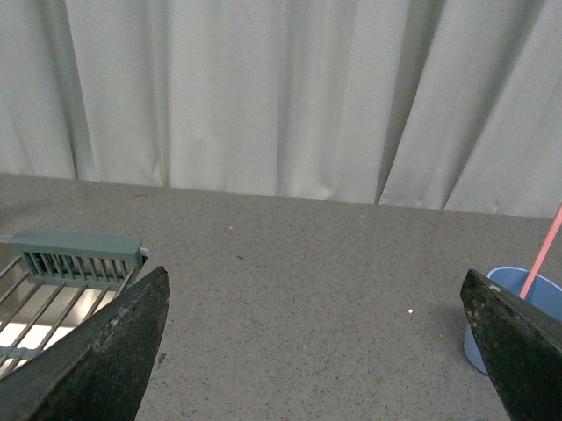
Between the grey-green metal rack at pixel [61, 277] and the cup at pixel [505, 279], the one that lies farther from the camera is the grey-green metal rack.
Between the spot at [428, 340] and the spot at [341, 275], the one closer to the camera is the spot at [428, 340].
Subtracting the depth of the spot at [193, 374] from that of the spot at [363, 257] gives 17.1 cm.
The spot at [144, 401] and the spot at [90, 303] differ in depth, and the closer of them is the spot at [144, 401].
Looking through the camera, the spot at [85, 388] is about 6.4 cm away.
